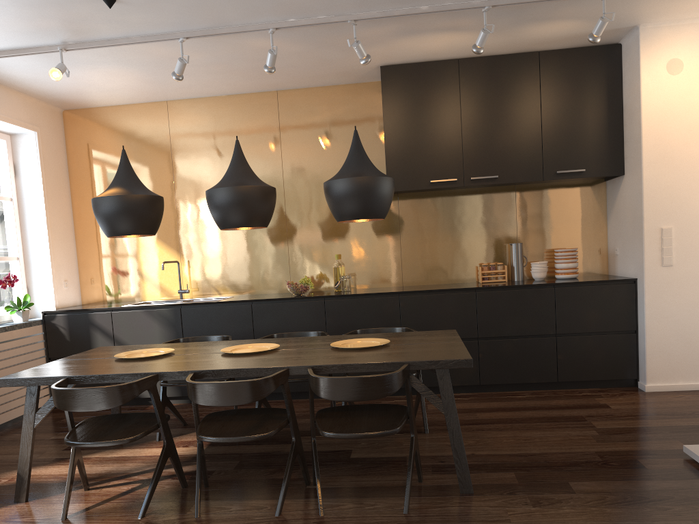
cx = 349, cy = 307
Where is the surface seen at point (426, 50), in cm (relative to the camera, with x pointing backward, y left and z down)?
(-477, -61, -203)

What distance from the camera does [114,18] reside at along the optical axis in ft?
12.5

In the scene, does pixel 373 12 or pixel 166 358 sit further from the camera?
pixel 373 12

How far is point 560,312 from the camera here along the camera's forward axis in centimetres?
490

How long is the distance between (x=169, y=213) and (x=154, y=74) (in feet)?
4.50

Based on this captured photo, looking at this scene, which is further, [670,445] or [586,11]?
[586,11]

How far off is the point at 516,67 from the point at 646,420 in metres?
2.96

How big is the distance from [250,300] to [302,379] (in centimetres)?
135

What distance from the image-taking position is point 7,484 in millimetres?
3556

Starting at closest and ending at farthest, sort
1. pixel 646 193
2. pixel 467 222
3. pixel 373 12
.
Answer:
pixel 373 12, pixel 646 193, pixel 467 222

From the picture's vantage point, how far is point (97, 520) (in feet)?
9.72

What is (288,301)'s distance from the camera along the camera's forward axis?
16.9 ft

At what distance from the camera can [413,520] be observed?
8.99 ft

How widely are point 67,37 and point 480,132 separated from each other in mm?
3171

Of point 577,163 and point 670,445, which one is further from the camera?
point 577,163

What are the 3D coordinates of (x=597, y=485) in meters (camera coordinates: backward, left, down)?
(-3.01, -1.24, 0.89)

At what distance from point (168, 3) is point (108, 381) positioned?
2272 millimetres

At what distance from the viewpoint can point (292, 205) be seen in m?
5.74

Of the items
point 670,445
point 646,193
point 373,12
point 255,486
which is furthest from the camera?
point 646,193

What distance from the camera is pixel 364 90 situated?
5.57m

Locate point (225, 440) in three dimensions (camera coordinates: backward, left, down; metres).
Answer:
(-2.87, 0.59, 0.63)

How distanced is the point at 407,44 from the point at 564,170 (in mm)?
1635

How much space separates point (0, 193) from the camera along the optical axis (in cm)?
4637
